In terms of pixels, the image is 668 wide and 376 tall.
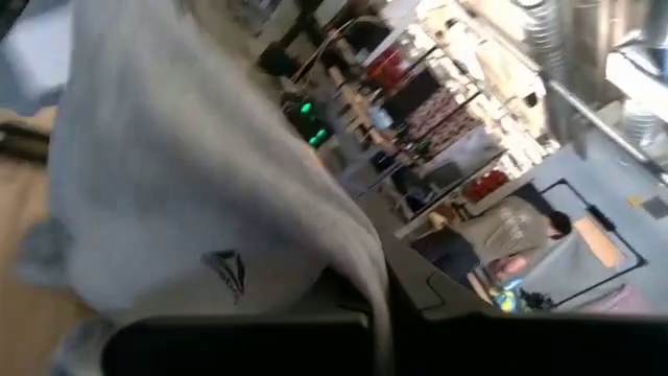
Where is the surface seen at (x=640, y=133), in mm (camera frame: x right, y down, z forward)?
(3247, -565, 3534)

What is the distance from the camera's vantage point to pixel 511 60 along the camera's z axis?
4127 millimetres

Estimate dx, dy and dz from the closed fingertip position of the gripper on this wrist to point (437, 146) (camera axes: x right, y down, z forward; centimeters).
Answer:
(129.7, -51.5, 407.6)

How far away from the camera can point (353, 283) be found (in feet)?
0.22

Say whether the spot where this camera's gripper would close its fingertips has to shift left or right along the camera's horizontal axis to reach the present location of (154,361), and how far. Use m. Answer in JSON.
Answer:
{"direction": "left", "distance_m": 0.029}

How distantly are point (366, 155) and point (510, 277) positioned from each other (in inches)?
68.47

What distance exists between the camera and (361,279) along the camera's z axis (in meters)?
0.07

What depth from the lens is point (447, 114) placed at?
13.729 ft

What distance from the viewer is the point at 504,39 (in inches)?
161.93

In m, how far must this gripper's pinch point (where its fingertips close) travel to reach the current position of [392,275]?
0.04

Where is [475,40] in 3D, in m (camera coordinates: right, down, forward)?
(1.810, -1.848, 4.247)

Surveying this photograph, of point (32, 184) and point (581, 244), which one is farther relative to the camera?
point (581, 244)

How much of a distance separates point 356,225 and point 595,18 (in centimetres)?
436.3

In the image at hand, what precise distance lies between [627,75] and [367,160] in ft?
7.48

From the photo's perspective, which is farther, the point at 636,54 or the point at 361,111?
the point at 361,111

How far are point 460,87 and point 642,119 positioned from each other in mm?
1834

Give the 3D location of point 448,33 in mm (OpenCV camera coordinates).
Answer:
(1501, -1972, 4350)

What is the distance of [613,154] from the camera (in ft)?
12.31

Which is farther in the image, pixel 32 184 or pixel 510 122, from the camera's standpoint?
pixel 510 122

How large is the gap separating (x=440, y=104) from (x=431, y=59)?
2.222 feet

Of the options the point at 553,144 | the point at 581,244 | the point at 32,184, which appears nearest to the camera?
the point at 32,184

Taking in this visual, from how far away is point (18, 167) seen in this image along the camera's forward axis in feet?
1.94

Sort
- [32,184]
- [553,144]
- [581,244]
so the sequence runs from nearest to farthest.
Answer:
[32,184] < [581,244] < [553,144]

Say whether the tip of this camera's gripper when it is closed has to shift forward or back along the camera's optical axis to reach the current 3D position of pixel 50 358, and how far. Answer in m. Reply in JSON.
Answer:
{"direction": "forward", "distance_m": 0.353}

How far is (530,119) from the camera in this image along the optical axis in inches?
164.66

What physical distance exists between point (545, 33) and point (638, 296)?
2.74m

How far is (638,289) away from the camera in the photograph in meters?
2.87
